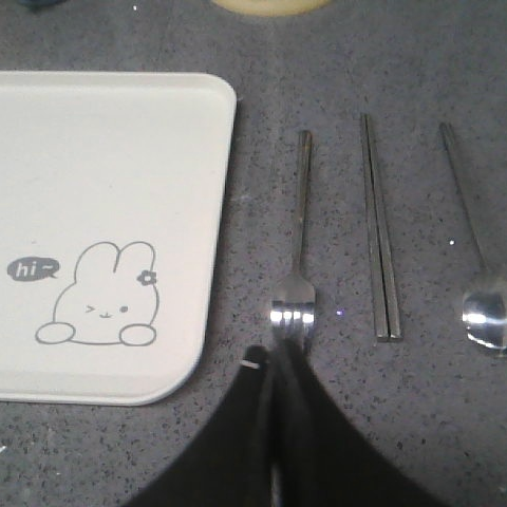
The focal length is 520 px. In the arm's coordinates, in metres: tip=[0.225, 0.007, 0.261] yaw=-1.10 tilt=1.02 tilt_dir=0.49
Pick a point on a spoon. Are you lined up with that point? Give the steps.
Spoon: at (494, 312)
Spot straight below the gripper: below the picture
Gap right in the picture ≈ 0.117 m
Gap up in the picture ≈ 0.101 m
Picture right, in the arm's axes = (cos(yaw), sin(yaw)) = (cos(-1.10), sin(-1.10)) = (0.454, -0.891)
Picture up, in the arm's axes = (-sin(yaw), cos(yaw)) = (0.891, 0.454)
Move = gap right × picture right + gap up × picture up = 0.117 × (0.454, -0.891) + 0.101 × (0.891, 0.454) = (0.143, -0.058) m
New position = tip + move = (0.225, 0.007) + (0.143, -0.058) = (0.368, -0.051) m
Distance to move = √(0.143² + (-0.058)²) = 0.154 m
Lined up (within 0.02 m)? 0.154 ≥ 0.02, so no
